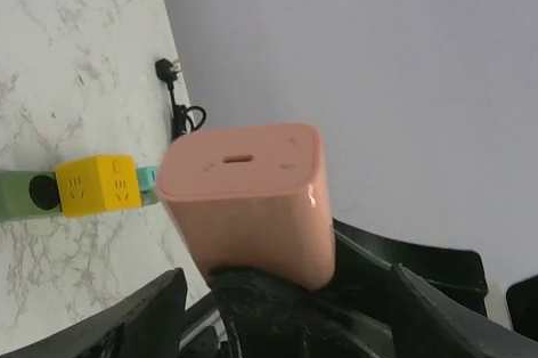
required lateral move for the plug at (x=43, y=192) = left
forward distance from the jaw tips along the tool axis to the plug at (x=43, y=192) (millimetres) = 233
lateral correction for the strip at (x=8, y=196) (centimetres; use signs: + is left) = 26.6
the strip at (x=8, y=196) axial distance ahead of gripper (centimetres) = 20.4
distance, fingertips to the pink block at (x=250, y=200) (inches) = 2.0
